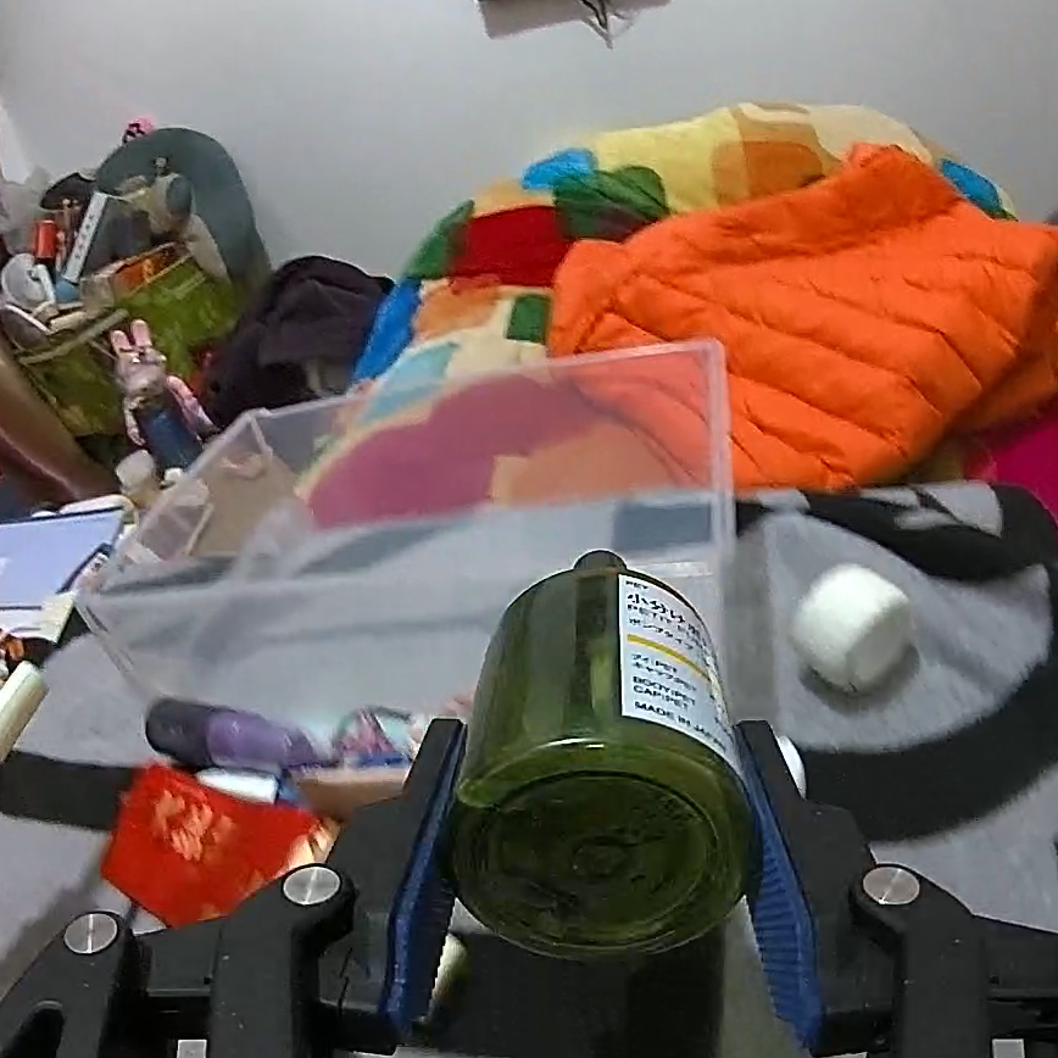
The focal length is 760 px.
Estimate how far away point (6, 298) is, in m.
1.501
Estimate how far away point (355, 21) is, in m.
1.391
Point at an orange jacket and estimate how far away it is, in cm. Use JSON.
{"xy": [881, 318], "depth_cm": 49.8}
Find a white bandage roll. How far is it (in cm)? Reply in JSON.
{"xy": [853, 621], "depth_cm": 23.0}
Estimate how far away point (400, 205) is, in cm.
171.1
